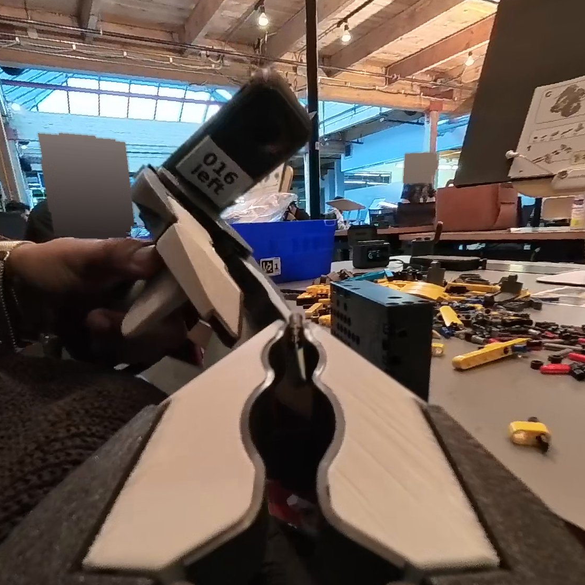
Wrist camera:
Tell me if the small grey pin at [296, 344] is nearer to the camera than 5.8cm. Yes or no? No.
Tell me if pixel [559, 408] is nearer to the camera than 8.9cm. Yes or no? No.
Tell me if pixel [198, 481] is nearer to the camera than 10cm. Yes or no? Yes.
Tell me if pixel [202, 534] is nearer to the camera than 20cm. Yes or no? Yes.
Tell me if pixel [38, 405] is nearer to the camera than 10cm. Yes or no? No.
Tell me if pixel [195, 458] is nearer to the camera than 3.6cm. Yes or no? No.
